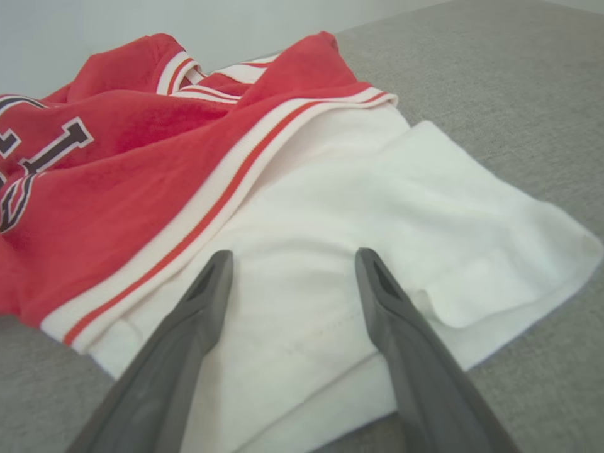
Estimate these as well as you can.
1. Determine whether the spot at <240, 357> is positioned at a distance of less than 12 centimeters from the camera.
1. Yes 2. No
1. Yes
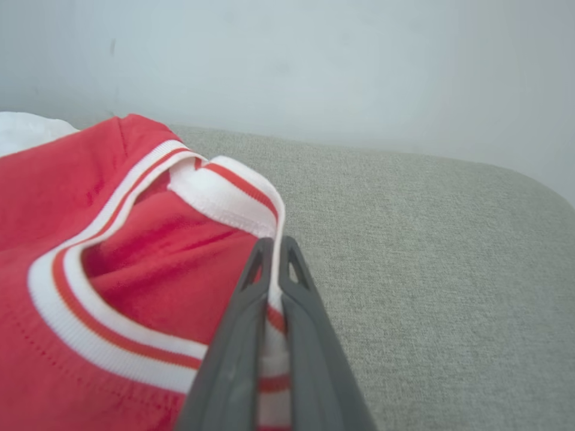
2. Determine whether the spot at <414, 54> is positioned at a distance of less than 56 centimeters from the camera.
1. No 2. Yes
2. Yes
